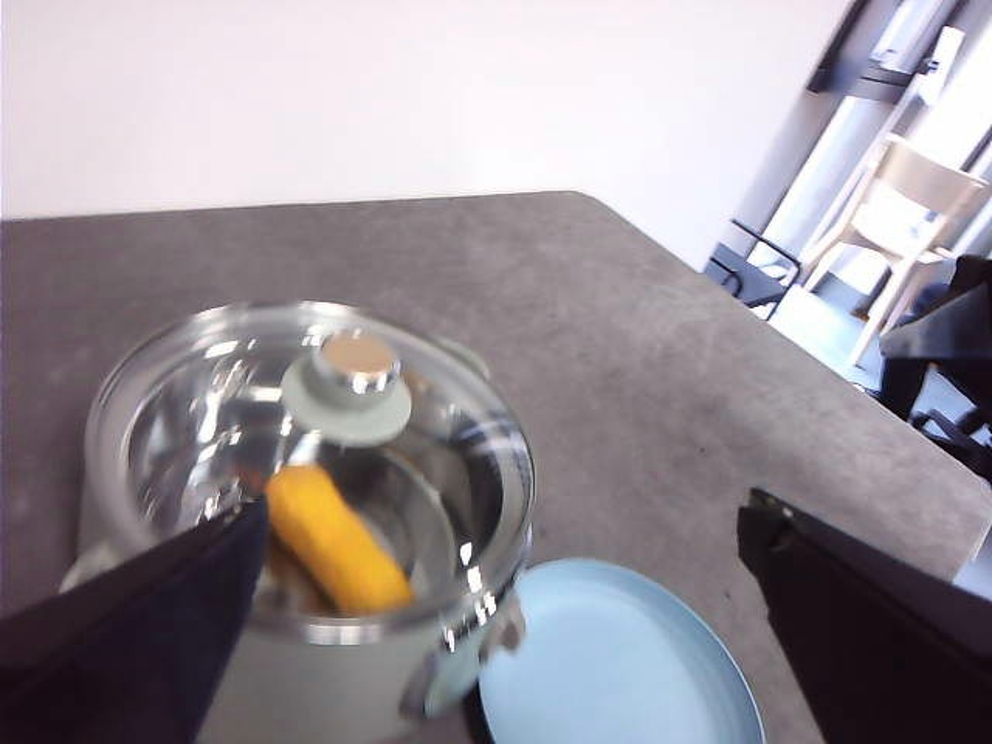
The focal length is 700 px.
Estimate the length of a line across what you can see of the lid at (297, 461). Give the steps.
True span ≈ 23.9 cm
Edges: (101, 391), (526, 543)
Span in the image = √((526 − 101)² + (543 − 391)²) = 451 px
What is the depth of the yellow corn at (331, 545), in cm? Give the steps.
True span ≈ 4.0 cm
Edges: (305, 566), (361, 523)
Span in the image = √((361 − 305)² + (566 − 523)²) = 71 px
Distance from the camera = focal length × true span / span in the image = 700 × 4.0 / 71 = 39.4 cm
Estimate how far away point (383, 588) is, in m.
0.40
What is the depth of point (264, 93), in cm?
76.3
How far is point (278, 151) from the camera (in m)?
0.82
